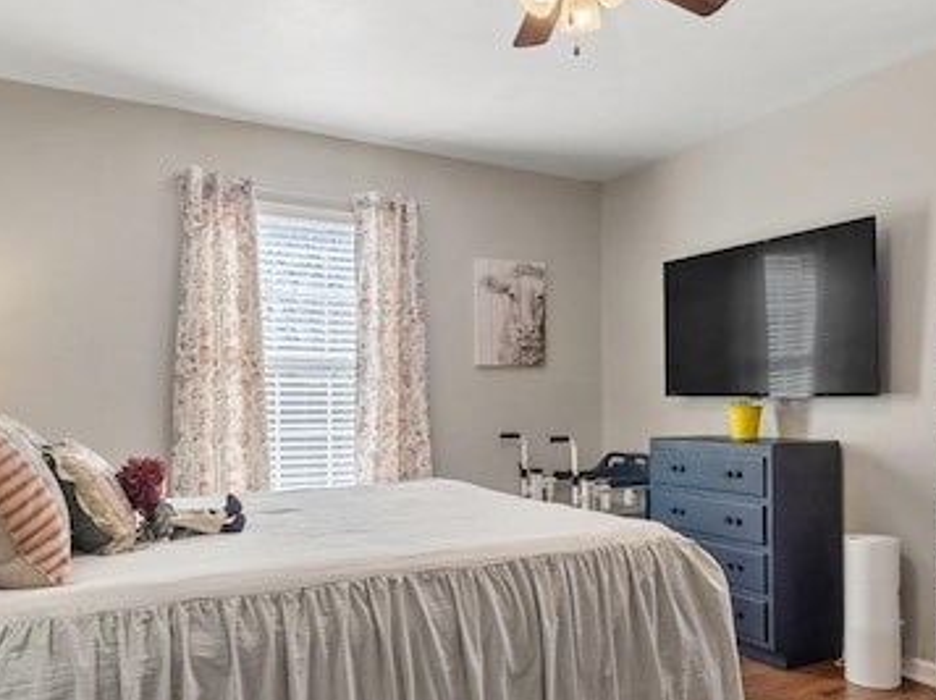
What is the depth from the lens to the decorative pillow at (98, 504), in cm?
196.4
